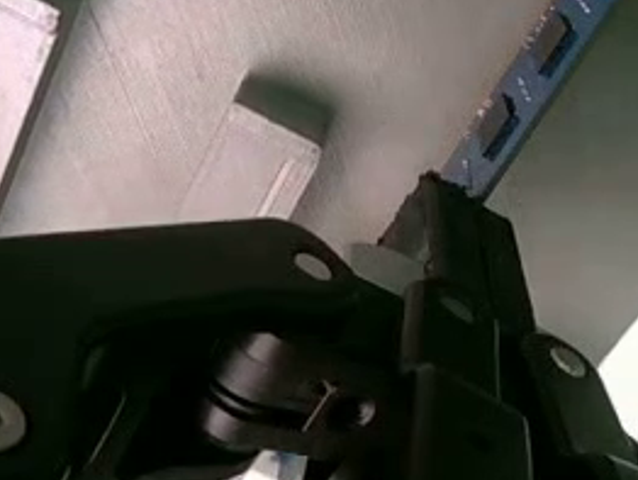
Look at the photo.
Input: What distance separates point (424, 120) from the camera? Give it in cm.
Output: 17.4 centimeters
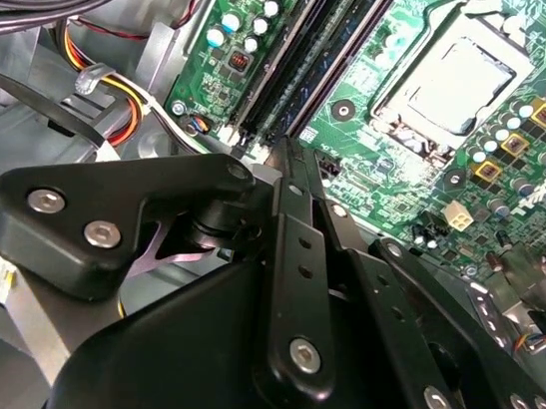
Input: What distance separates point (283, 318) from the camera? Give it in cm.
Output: 6.8 centimeters
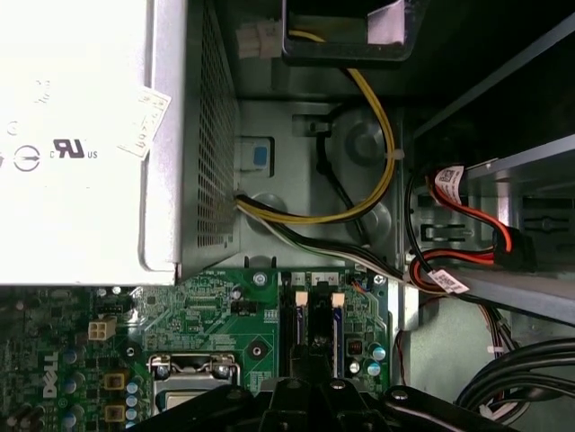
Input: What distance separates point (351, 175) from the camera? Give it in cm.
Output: 23.4 centimeters
